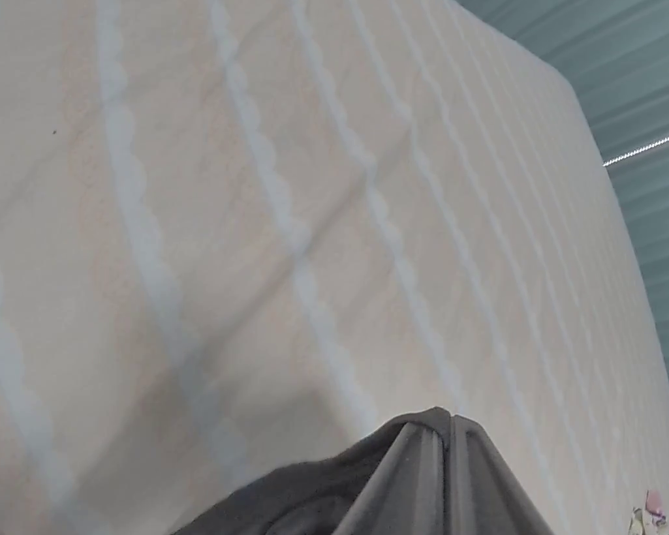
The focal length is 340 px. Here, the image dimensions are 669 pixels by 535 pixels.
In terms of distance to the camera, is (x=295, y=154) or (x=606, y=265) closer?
(x=295, y=154)

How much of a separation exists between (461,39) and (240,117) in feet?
1.369

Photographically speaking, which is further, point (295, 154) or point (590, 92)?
point (590, 92)

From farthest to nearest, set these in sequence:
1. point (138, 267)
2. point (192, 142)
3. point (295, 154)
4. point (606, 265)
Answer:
point (606, 265), point (295, 154), point (192, 142), point (138, 267)

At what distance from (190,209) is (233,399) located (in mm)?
98

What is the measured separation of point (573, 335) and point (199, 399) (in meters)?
0.462

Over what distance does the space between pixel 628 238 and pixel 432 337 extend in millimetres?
1077

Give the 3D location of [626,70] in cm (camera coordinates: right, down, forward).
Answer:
(117.2, -85.5, 93.0)

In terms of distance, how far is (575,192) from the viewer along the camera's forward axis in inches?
22.20

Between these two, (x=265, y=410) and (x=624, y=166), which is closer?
(x=265, y=410)

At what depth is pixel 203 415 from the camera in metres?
0.160

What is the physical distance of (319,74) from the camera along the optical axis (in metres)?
0.252

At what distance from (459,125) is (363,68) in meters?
0.140

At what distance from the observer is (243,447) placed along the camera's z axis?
165 mm

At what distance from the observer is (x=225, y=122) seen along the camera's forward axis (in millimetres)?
200

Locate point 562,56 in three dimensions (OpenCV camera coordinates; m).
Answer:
(0.985, -0.992, 1.137)

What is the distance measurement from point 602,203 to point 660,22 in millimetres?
1015

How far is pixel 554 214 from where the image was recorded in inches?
17.87

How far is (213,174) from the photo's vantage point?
19.0 centimetres

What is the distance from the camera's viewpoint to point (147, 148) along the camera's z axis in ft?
0.561

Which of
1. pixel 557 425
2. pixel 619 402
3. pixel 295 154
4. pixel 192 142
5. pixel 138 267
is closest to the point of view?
pixel 138 267

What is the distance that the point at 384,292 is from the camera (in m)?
0.237

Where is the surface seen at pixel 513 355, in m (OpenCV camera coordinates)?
(0.175, 0.092, 0.303)
